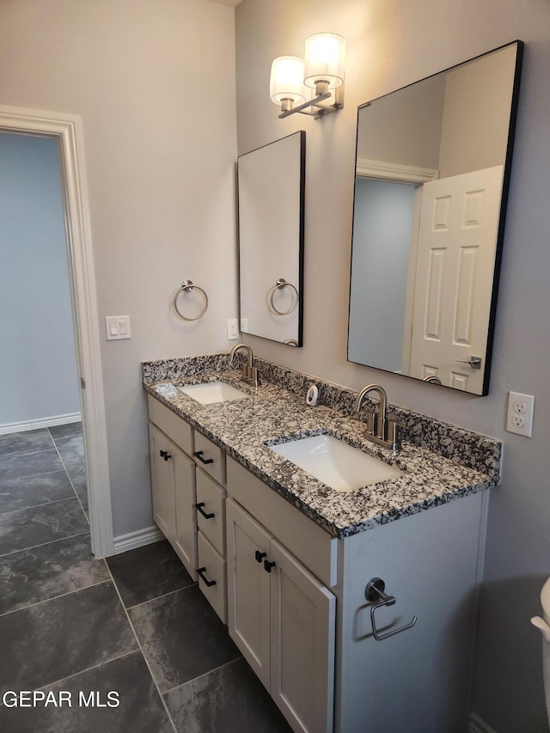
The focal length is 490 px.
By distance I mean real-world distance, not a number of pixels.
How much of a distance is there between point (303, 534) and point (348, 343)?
0.81 meters

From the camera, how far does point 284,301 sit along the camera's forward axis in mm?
2230

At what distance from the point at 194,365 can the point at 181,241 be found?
63cm

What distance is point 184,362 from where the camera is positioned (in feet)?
8.22

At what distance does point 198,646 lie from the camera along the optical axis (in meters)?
1.88

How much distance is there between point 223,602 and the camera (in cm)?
182

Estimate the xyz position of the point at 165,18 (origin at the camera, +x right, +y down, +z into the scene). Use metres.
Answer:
(-0.49, -1.56, 2.20)

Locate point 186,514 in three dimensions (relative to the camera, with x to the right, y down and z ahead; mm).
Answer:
(-381, 634, 2102)

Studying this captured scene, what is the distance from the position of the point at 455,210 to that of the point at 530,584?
3.39 ft

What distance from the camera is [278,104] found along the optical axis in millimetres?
1882

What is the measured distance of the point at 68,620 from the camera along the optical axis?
202 centimetres

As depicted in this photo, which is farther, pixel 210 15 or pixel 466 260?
pixel 210 15

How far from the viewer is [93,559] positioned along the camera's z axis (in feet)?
7.98

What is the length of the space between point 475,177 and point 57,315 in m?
3.85

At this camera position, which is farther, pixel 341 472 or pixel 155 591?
pixel 155 591

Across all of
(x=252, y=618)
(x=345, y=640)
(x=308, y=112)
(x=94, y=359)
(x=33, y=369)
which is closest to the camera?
(x=345, y=640)

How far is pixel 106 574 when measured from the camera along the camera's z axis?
2316 mm

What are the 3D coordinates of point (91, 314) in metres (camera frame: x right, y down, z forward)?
(-0.84, -0.24, 2.23)

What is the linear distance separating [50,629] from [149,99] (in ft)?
7.60

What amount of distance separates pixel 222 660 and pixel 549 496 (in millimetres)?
1311

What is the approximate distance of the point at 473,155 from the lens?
4.25 ft

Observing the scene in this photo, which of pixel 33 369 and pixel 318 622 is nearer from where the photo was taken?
pixel 318 622

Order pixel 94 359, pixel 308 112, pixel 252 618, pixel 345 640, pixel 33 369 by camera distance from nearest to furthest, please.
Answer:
pixel 345 640
pixel 252 618
pixel 308 112
pixel 94 359
pixel 33 369
